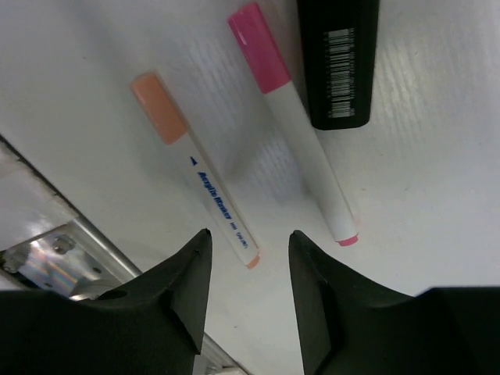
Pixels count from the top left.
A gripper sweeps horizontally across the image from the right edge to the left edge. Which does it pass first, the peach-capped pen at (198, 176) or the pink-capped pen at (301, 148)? The pink-capped pen.
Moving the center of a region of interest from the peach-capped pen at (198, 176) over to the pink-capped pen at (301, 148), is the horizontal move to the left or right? Right.
